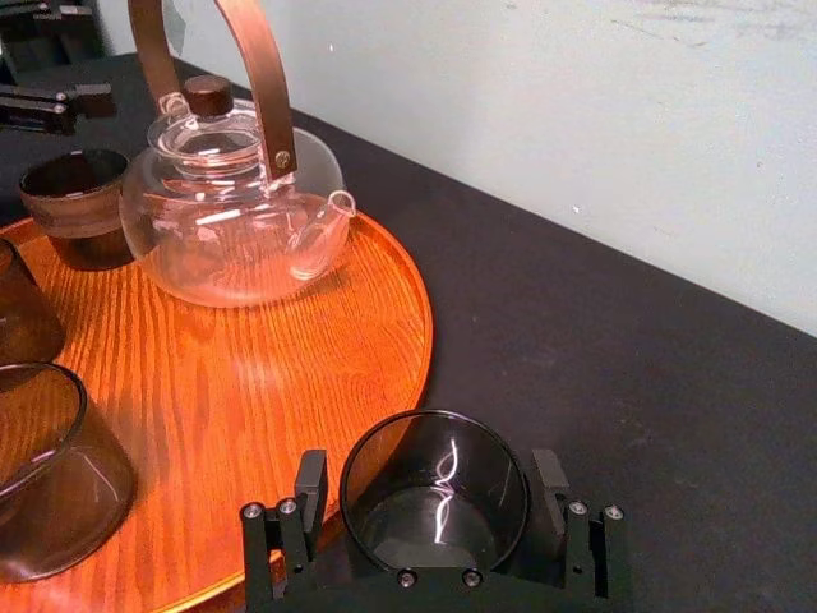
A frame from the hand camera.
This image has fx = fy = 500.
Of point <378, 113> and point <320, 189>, point <378, 113> is lower.
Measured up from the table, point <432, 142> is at 2 centimetres.
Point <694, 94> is 11 centimetres above the table.
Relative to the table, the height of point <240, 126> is 10 centimetres.
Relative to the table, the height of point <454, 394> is 0 centimetres.
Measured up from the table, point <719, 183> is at 7 centimetres.
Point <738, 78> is 13 centimetres above the table.
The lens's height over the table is 21 centimetres.
